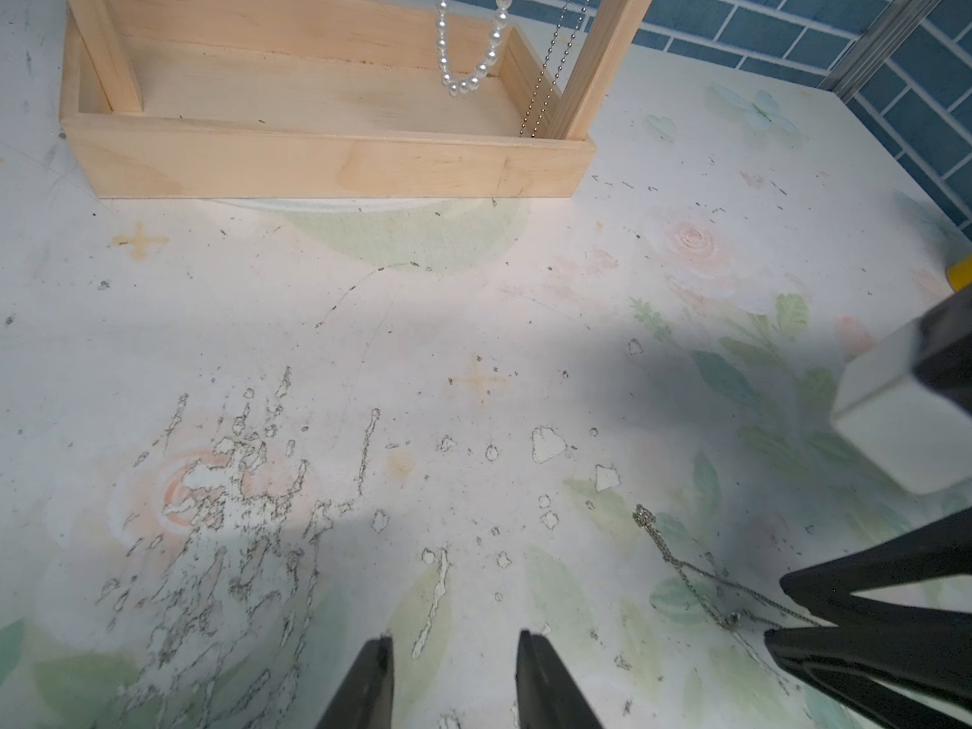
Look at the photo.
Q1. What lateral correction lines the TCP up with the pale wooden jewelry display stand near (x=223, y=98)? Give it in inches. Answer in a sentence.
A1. To line the gripper up with the pale wooden jewelry display stand near (x=223, y=98), it needs to move 5.8 inches left.

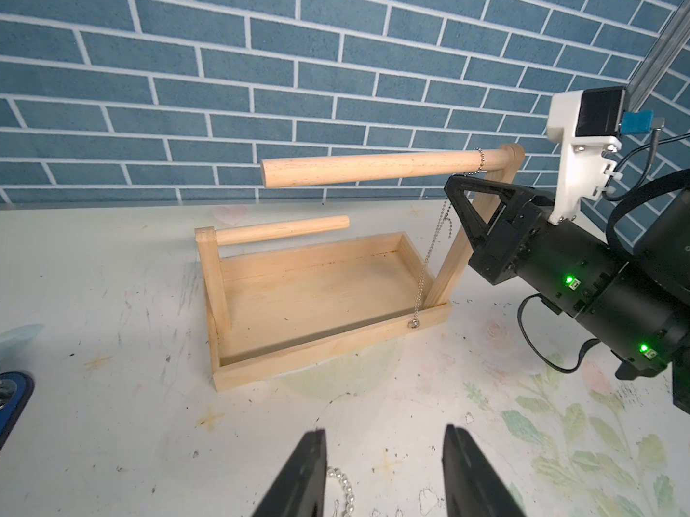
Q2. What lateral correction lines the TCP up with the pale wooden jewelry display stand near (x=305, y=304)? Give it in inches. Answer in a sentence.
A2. To line the gripper up with the pale wooden jewelry display stand near (x=305, y=304), it needs to move 4.1 inches left.

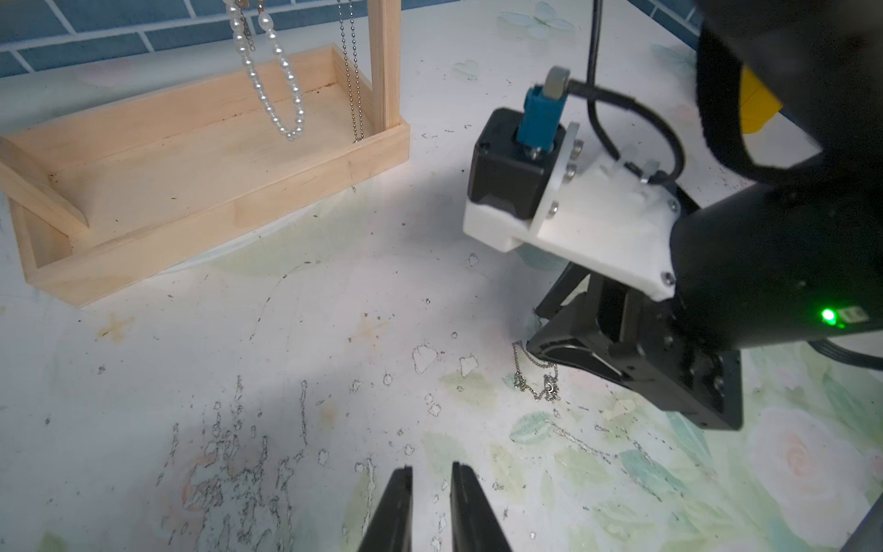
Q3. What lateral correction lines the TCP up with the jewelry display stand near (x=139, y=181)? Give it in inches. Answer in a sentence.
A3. To line the gripper up with the jewelry display stand near (x=139, y=181), it needs to move 10.4 inches left.

